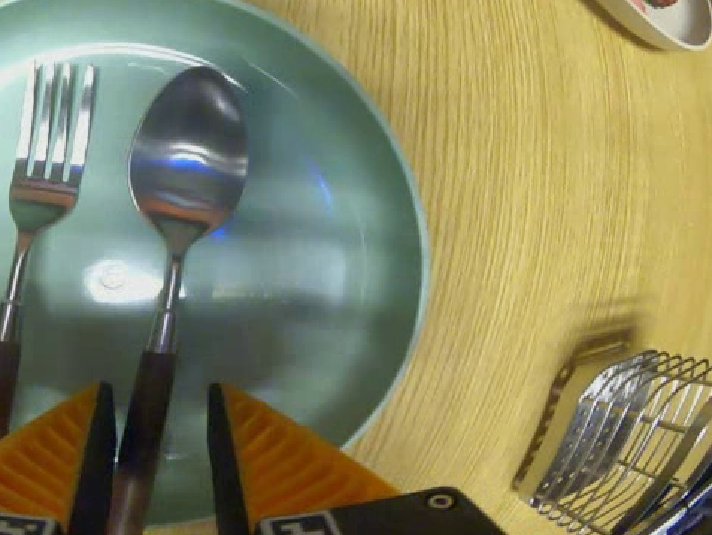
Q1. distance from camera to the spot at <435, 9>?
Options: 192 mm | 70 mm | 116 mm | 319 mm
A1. 192 mm

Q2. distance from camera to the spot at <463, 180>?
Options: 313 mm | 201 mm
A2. 201 mm

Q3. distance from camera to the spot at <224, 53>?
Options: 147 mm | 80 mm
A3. 147 mm

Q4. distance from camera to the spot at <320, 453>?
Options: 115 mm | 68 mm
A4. 115 mm

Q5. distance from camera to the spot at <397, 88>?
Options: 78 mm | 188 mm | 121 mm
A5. 188 mm

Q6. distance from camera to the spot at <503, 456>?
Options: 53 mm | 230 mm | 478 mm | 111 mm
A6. 230 mm

